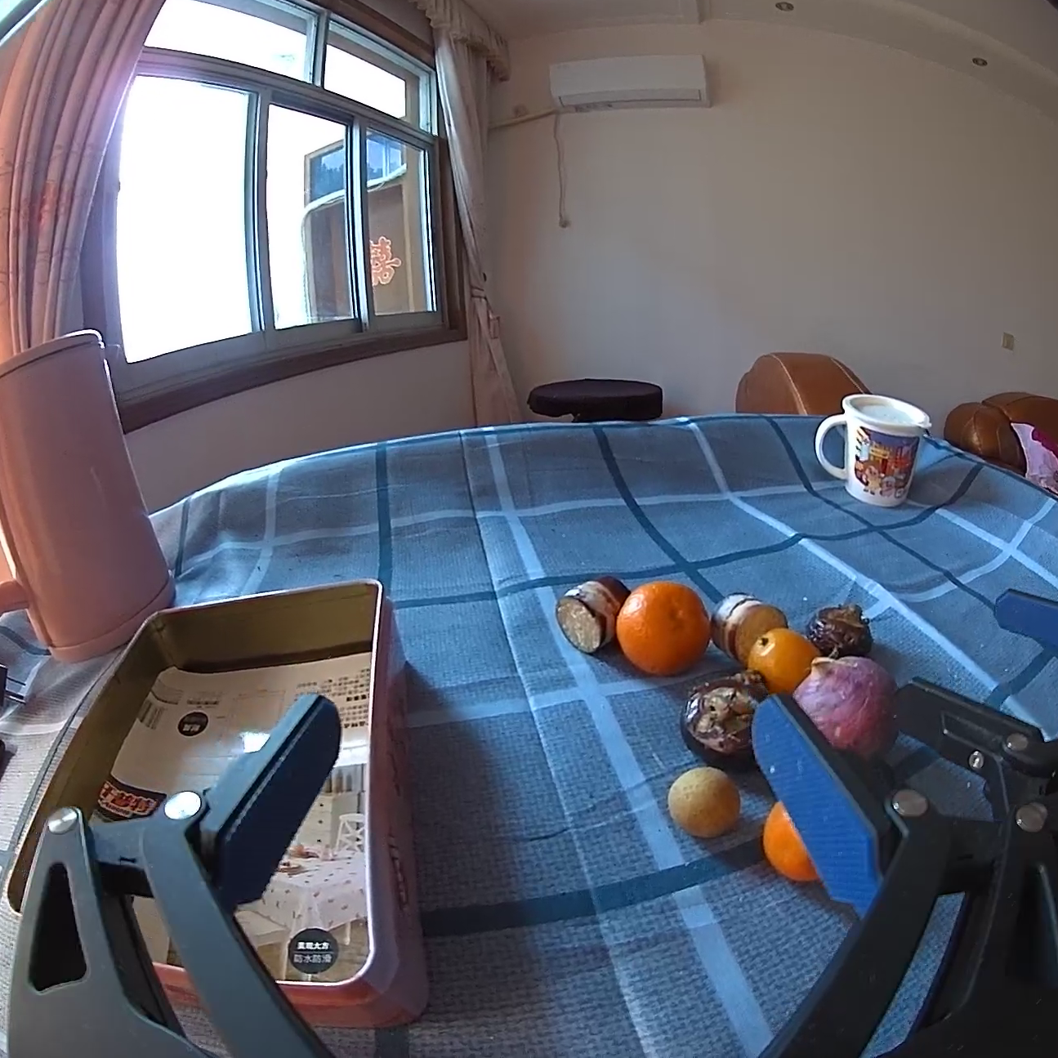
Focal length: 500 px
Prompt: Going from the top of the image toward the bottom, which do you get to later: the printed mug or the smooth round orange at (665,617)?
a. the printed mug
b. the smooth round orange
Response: b. the smooth round orange

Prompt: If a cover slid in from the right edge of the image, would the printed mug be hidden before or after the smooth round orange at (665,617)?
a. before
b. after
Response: a. before

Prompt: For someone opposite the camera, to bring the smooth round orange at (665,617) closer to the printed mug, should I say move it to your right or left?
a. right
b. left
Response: b. left

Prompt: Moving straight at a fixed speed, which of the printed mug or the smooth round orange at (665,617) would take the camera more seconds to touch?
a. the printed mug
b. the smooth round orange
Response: a. the printed mug

